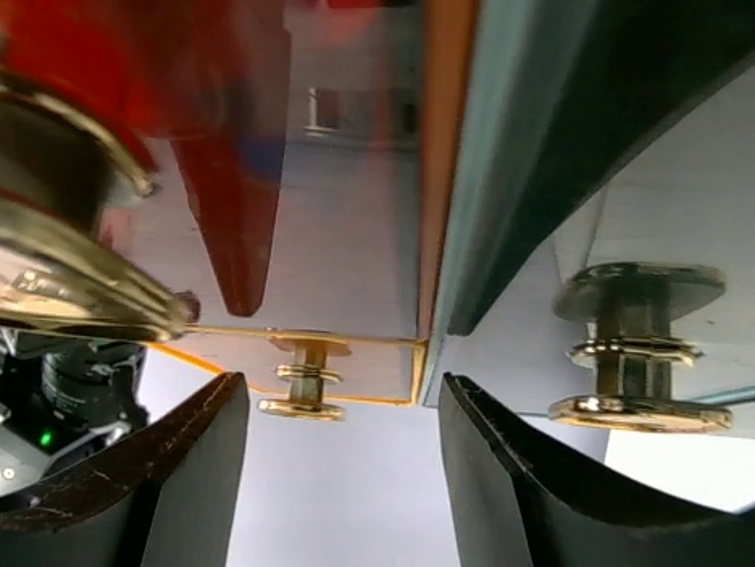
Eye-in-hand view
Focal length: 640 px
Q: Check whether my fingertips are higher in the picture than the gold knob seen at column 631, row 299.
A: no
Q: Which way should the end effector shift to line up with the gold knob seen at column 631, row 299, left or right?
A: right
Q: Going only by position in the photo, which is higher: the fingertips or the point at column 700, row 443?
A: the fingertips
